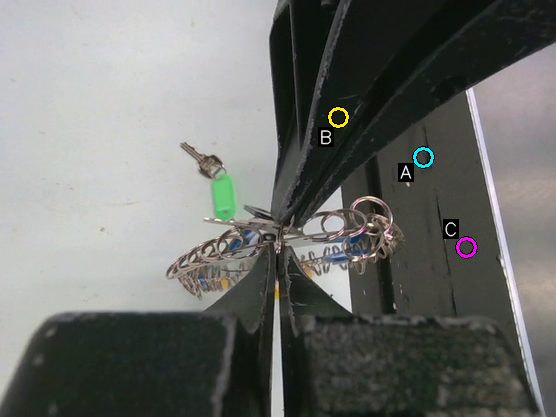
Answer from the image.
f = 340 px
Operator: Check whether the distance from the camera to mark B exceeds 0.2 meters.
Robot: nope
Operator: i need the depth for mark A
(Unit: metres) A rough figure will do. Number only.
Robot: 0.38
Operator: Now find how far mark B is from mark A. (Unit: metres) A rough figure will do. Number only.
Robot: 0.31
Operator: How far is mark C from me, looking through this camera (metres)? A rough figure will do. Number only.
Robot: 0.35
